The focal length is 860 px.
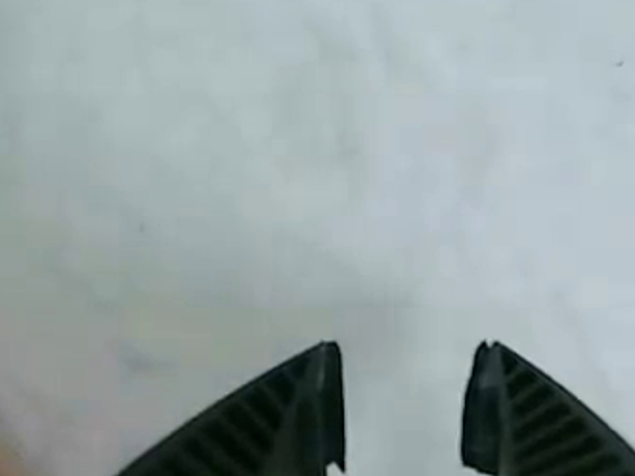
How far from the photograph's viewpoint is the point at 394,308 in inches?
5.55

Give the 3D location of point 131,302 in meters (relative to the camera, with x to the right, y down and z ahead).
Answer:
(-0.030, 0.011, 0.144)

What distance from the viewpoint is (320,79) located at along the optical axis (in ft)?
0.447

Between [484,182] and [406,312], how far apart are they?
0.025 m

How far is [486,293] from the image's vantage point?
14.0 cm

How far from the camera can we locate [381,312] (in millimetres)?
141

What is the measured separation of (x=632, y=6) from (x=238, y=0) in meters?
0.061

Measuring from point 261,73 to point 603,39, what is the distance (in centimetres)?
5.4

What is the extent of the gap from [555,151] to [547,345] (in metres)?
0.032

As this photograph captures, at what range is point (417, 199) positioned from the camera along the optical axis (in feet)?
0.453

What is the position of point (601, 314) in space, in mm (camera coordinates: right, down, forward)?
(47, 13, 139)

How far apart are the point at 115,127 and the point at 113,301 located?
28mm

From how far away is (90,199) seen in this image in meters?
0.141

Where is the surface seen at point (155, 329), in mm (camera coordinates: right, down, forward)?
(-26, 15, 144)

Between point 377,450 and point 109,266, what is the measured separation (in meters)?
0.054

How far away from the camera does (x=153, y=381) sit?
0.477 feet

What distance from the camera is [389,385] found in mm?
143

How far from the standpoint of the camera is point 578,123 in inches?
5.29
